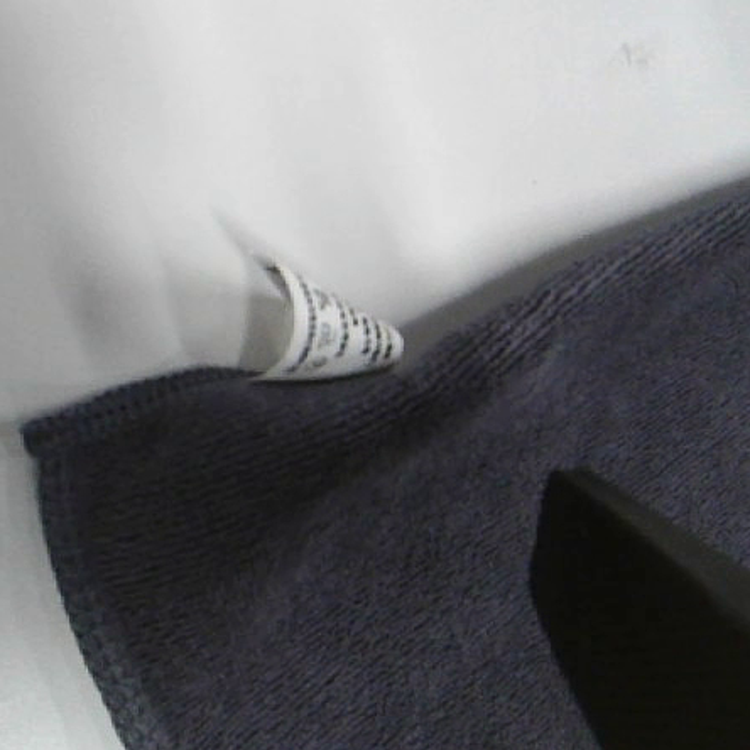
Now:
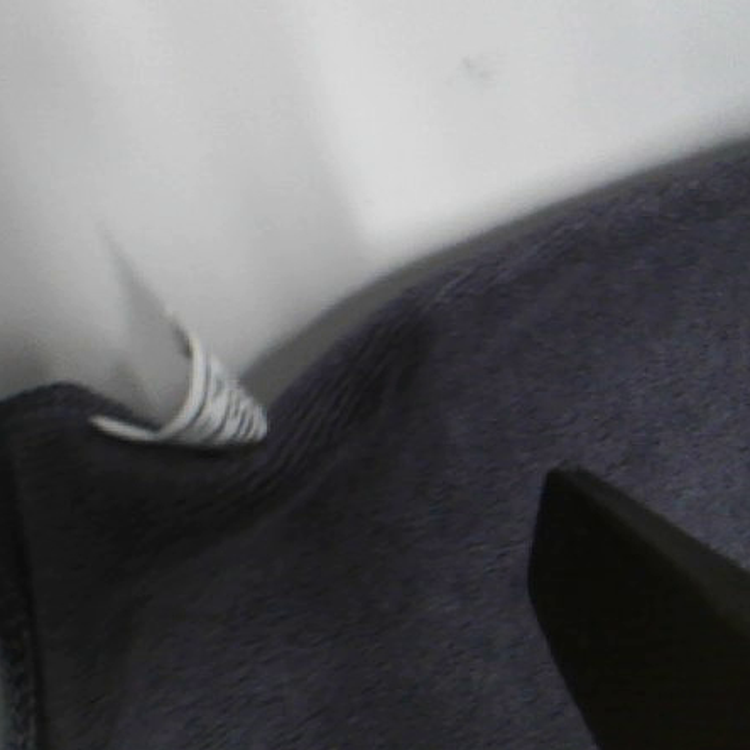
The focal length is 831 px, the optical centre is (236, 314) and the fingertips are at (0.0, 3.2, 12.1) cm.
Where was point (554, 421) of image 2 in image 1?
[709, 403]
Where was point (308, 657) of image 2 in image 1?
[477, 612]
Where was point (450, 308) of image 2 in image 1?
[618, 284]
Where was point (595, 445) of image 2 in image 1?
[747, 428]
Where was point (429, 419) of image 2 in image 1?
[595, 395]
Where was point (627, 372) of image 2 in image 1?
out of view
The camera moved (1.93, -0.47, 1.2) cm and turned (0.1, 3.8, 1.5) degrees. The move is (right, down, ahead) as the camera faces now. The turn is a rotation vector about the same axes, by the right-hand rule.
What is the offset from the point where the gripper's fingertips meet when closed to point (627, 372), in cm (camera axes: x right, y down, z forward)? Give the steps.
Same point in image 1: out of view, so can't triangulate
Depth ≈ 17.6 cm
Right of the camera = (x − centre x) × depth / focal length = (627 − 236) × 17.6 / 831 = 8.3 cm
Down from the camera = (y − centre y) × depth / focal length = (372 − 314) × 17.6 / 831 = 1.2 cm
Offset = (right, down, depth) − fingertips = (8.3, 1.2, 17.6) − (0.0, 3.2, 12.1) = (8.3, -2.0, 5.5) cm
Between the fingers? no
